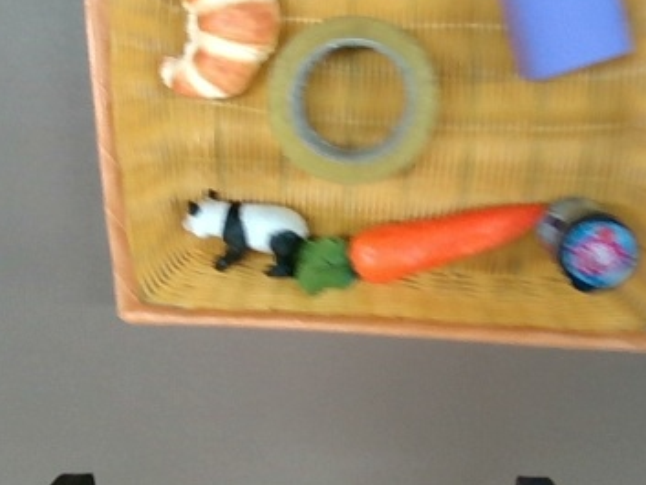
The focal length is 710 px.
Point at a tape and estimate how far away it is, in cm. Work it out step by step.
Location: (330, 161)
Edge pixels: (269, 99), (436, 99)
Apparent size = 436 − 269 = 167 px
Physical size ≈ 11.1 cm
Distance = focal length × physical size / apparent size = 710 × 11.1 / 167 = 47.2 cm
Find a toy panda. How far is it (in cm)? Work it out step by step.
Location: (273, 229)
Edge pixels: (183, 223), (299, 248)
Apparent size = √((299 − 183)² + (248 − 223)²) = 119 px
Physical size ≈ 8.8 cm
Distance = focal length × physical size / apparent size = 710 × 8.8 / 119 = 52.5 cm
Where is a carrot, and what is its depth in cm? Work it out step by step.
Location: (394, 251)
Edge pixels: (350, 259), (533, 228)
Apparent size = √((533 − 350)² + (259 − 228)²) = 186 px
Physical size ≈ 13.4 cm
Distance = focal length × physical size / apparent size = 710 × 13.4 / 186 = 51.2 cm
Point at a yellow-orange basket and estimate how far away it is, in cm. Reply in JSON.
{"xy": [623, 132], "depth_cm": 50.2}
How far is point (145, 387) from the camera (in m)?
0.591
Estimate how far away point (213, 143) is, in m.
0.532
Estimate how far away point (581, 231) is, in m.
0.444
